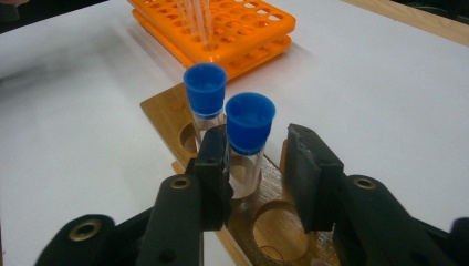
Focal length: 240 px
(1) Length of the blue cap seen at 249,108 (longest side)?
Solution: ~1.8 centimetres
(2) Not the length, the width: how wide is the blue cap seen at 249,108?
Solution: ~1.2 centimetres
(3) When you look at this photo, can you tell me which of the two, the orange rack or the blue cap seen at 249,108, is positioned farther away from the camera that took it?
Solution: the orange rack
